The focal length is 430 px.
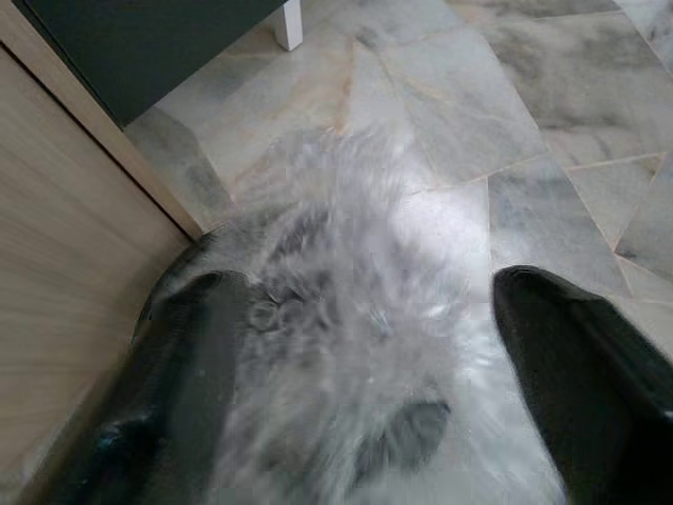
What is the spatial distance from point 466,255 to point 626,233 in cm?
29.6

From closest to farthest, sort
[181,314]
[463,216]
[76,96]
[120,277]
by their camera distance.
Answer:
[181,314] → [76,96] → [120,277] → [463,216]

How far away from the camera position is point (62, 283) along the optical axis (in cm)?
34.0

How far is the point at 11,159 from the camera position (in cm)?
23.1

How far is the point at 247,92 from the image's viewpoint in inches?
31.26

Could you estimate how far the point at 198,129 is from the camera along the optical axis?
76.9cm

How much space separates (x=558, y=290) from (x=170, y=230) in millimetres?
402

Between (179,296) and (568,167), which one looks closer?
(179,296)

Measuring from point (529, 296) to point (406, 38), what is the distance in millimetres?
872

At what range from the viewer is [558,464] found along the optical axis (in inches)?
3.09

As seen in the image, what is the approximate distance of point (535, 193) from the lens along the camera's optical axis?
74.9 cm

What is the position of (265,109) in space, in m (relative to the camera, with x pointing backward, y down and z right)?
(-0.783, -0.263, -0.140)

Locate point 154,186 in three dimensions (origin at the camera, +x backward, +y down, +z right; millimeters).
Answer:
(-354, -55, -156)

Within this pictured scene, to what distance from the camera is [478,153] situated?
30.24 inches

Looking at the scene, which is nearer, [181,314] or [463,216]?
[181,314]

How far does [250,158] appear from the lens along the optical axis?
75.0 centimetres

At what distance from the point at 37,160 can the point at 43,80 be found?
47 millimetres

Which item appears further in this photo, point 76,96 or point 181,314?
point 76,96

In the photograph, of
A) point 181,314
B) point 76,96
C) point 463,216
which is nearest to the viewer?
point 181,314

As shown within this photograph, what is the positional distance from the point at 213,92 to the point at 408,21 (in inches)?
16.16

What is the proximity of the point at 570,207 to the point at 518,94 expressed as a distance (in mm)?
246

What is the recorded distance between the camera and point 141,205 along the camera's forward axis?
0.35 m

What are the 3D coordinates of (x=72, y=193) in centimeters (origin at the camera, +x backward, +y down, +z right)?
(-28.3, -4.0, -18.0)
